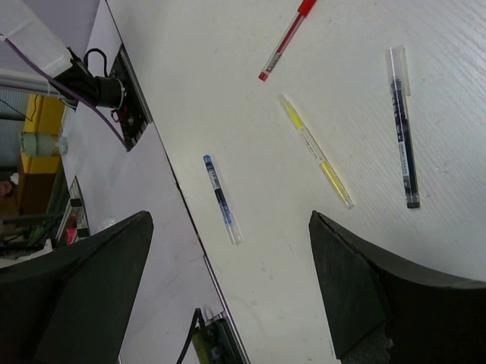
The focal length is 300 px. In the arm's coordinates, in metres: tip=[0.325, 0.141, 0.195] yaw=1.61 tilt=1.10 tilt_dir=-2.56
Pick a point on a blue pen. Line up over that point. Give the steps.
Blue pen: at (231, 227)
Spot straight below the gripper: (375, 202)
Error right in the image ≈ -0.199 m
Error up in the image ≈ -0.046 m
Image right, in the arm's axes = (cos(yaw), sin(yaw)) = (cos(1.61), sin(1.61)) = (-0.039, 0.999)
Image up, in the arm's axes = (-sin(yaw), cos(yaw)) = (-0.999, -0.039)
Move = error right · image right + error up · image up = -0.199 · (-0.039, 0.999) + (-0.046) · (-0.999, -0.039) = (0.054, -0.197) m
Goal = tip + move = (0.325, 0.141) + (0.054, -0.197) = (0.379, -0.056) m
Length of the move = √(0.054² + (-0.197)²) = 0.204 m
Lined up before moving (within 0.02 m)? 0.204 ≥ 0.02, so no
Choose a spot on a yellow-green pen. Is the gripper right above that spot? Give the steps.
Yellow-green pen: at (311, 144)
Spot straight below the gripper: (375, 202)
Error right in the image ≈ -0.070 m
Error up in the image ≈ 0.061 m
Image right, in the arm's axes = (cos(yaw), sin(yaw)) = (cos(1.61), sin(1.61)) = (-0.039, 0.999)
Image up, in the arm's axes = (-sin(yaw), cos(yaw)) = (-0.999, -0.039)
Move = error right · image right + error up · image up = -0.070 · (-0.039, 0.999) + 0.061 · (-0.999, -0.039) = (-0.058, -0.072) m
Goal = tip + move = (0.325, 0.141) + (-0.058, -0.072) = (0.267, 0.069) m
Length of the move = √((-0.058)² + (-0.072)²) = 0.092 m
Lined up (within 0.02 m)? 0.092 ≥ 0.02, so no
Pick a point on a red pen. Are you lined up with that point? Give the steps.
Red pen: at (294, 26)
Spot straight below the gripper: (375, 202)
Error right in the image ≈ -0.089 m
Error up in the image ≈ 0.196 m
Image right, in the arm's axes = (cos(yaw), sin(yaw)) = (cos(1.61), sin(1.61)) = (-0.039, 0.999)
Image up, in the arm's axes = (-sin(yaw), cos(yaw)) = (-0.999, -0.039)
Move = error right · image right + error up · image up = -0.089 · (-0.039, 0.999) + 0.196 · (-0.999, -0.039) = (-0.192, -0.097) m
Goal = tip + move = (0.325, 0.141) + (-0.192, -0.097) = (0.133, 0.044) m
Length of the move = √((-0.192)² + (-0.097)²) = 0.215 m
Lined up (within 0.02 m)? 0.215 ≥ 0.02, so no
